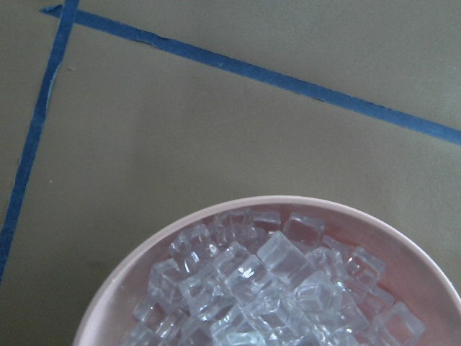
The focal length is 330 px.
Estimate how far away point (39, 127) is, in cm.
24.5
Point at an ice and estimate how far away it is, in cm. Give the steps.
Position in the image: (303, 228)
Endpoints: (284, 223), (322, 234)
Span in pixels = √((322 - 284)² + (234 - 223)²) = 40 px
Physical span ≈ 2.4 cm
Distance from the camera = focal length × physical span / span in pixels = 330 × 2.4 / 40 = 19.8 cm
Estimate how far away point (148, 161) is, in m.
0.249
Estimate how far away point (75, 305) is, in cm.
25.5
